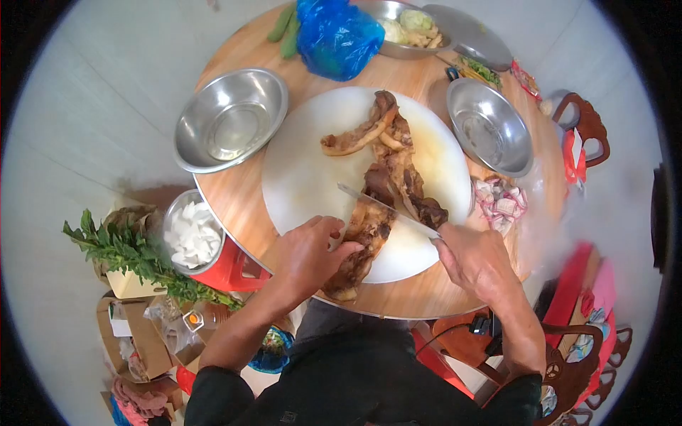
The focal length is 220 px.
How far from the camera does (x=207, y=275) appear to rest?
618 millimetres

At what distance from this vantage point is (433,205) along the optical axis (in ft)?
1.13

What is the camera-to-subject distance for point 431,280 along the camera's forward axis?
0.39 m

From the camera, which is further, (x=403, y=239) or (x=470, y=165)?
(x=470, y=165)

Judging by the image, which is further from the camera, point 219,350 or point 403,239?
point 403,239

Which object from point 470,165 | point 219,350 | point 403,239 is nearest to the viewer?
point 219,350

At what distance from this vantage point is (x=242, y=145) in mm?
453

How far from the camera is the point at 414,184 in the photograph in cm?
37.3

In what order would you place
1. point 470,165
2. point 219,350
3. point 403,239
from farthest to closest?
point 470,165, point 403,239, point 219,350

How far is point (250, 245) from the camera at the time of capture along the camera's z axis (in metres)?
0.41

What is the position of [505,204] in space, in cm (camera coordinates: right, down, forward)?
(38.2, -2.8, 37.5)

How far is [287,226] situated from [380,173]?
18.6cm

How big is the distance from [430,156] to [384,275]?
0.841ft

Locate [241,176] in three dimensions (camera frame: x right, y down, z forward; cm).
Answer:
(-19.6, -8.8, 43.2)

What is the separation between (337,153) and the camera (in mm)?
386

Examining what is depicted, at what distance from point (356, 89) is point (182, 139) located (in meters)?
0.41

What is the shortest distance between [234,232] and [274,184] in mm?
126

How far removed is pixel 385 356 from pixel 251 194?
492 mm

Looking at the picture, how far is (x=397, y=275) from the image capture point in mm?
361

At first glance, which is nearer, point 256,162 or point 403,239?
point 403,239

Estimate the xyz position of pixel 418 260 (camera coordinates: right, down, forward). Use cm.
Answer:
(15.4, 7.7, 37.1)

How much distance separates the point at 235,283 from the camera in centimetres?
67.7

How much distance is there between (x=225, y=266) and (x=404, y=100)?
70.6cm
